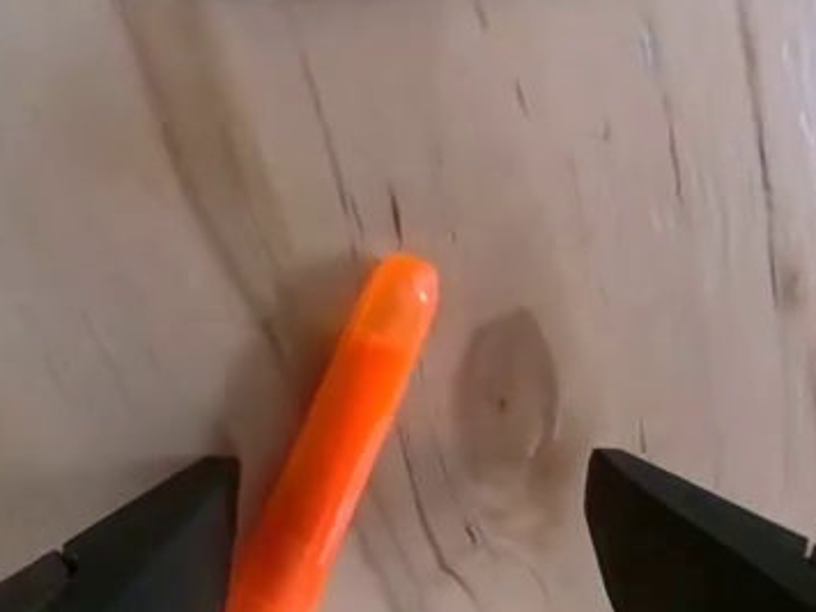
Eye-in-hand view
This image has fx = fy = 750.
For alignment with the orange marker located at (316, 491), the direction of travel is left.
